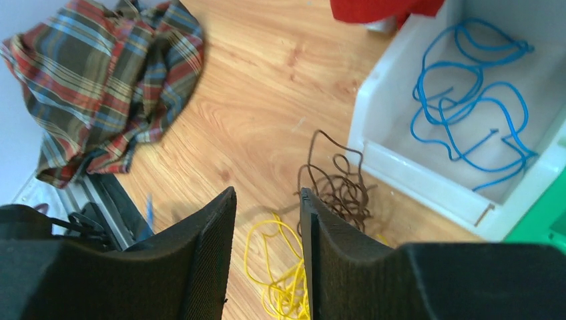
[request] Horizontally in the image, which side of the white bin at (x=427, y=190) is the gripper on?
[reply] left
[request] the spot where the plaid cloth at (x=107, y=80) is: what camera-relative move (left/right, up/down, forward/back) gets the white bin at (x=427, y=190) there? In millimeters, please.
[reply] 333 millimetres to the left / 126 millimetres up / 175 millimetres forward
